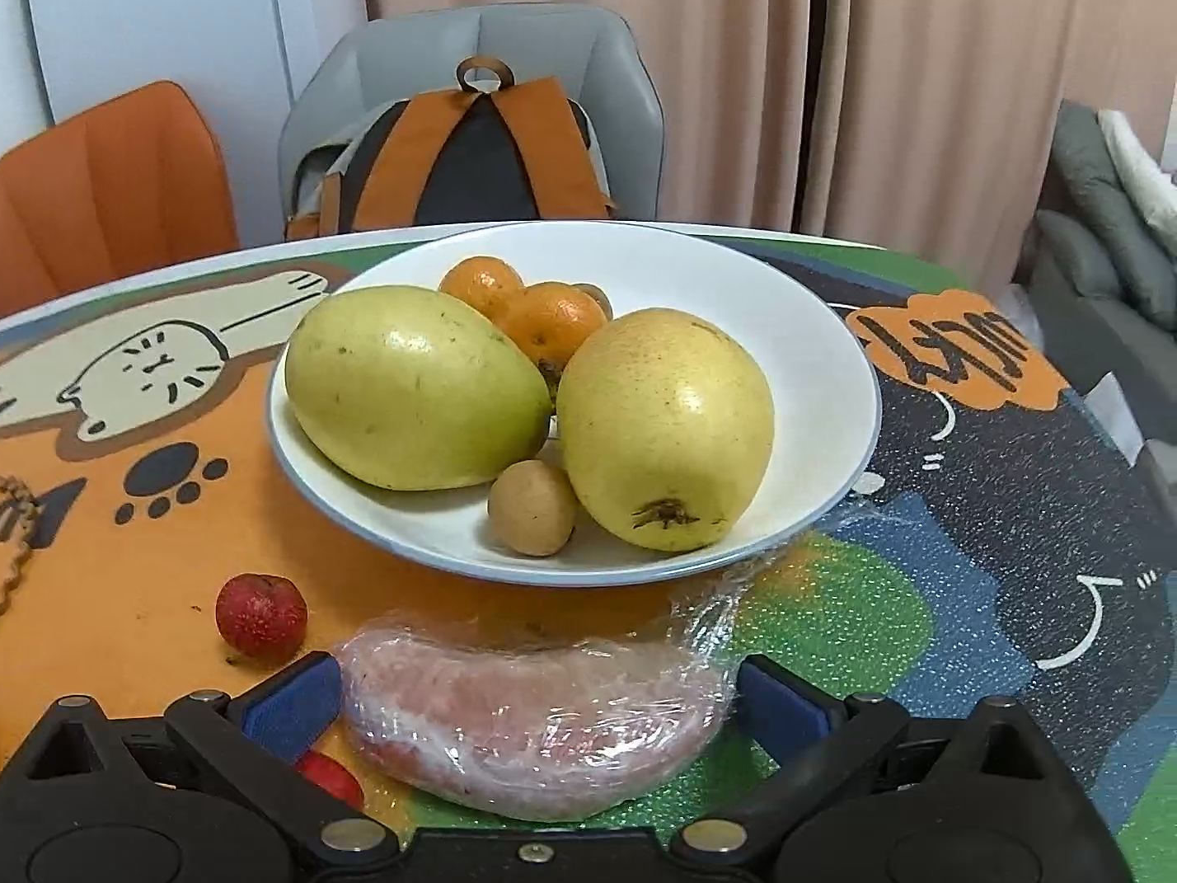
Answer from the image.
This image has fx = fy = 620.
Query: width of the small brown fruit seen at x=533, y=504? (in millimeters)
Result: 24
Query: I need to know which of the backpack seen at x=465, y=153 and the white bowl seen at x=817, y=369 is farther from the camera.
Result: backpack
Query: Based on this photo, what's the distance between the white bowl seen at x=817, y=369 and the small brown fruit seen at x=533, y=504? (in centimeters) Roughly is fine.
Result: 12
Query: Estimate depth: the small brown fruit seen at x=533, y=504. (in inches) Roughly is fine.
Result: 6
